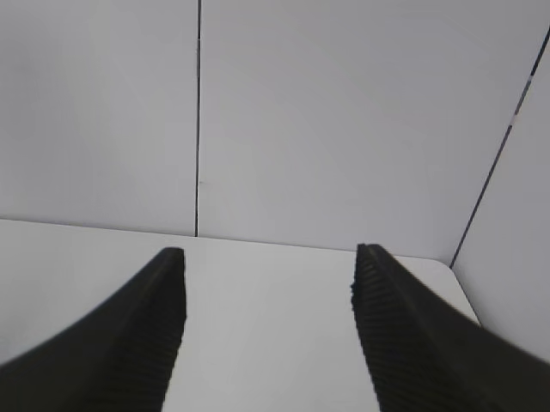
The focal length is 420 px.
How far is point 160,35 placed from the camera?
1.574ft

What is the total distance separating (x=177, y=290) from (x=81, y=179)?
20.93 inches

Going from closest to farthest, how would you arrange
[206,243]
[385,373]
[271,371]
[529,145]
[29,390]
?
[29,390] → [385,373] → [271,371] → [529,145] → [206,243]

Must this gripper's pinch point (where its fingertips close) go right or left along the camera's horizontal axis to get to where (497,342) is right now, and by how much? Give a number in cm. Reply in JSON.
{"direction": "right", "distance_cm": 3.9}

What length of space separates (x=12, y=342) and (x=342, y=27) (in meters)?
0.490

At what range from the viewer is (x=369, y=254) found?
0.360ft

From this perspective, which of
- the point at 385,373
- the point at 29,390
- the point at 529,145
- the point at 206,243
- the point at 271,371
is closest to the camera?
the point at 29,390

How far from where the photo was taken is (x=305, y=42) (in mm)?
482

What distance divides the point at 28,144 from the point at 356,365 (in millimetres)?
488

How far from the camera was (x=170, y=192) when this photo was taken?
1.933 feet

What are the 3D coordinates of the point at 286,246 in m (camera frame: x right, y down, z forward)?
(0.014, 0.085, 0.630)

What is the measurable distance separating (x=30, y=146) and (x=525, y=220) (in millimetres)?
620

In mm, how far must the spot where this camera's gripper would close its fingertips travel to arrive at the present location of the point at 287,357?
375

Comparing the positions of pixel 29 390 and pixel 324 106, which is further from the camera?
pixel 324 106

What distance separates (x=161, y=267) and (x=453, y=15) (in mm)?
474

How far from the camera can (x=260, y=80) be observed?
505 mm

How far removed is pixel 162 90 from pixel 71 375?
19.11 inches

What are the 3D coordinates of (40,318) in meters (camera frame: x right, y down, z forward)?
(-0.264, 0.144, 0.475)

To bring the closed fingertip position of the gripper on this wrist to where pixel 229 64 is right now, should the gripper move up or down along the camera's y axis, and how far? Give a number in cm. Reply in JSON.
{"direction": "up", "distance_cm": 17.3}

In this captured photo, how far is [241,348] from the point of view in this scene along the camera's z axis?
0.466 meters

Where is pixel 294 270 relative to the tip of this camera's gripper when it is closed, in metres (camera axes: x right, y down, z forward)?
(0.025, 0.087, 0.465)

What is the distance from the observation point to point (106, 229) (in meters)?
0.623

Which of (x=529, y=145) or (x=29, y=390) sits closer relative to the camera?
(x=29, y=390)

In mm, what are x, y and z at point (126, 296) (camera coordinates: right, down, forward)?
(-32, 23, 90)

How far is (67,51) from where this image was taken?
1.612 ft

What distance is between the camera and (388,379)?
0.313 ft

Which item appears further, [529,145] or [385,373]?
[529,145]
